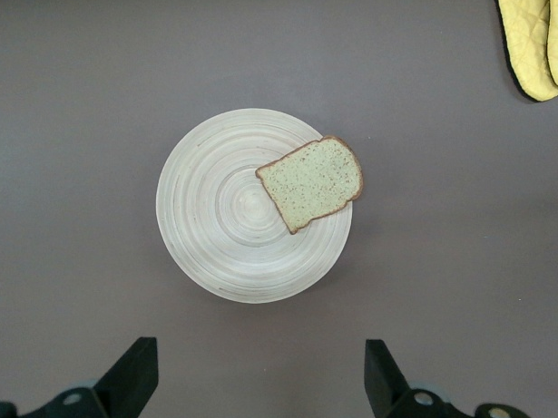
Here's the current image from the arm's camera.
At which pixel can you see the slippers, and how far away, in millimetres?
I can't see the slippers here.

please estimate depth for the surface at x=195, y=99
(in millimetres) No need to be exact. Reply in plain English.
The camera sees the surface at x=195, y=99 at a depth of 550 millimetres.

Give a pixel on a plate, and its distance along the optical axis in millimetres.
x=220, y=231, 568 millimetres

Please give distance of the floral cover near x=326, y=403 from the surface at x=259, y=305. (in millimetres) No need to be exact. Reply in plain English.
The camera can't see the floral cover from here.

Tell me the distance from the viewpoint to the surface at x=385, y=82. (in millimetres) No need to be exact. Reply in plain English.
Looking through the camera, the surface at x=385, y=82 is about 543 millimetres away.

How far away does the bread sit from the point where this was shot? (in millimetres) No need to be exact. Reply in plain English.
From the lens, the bread is about 522 millimetres away.

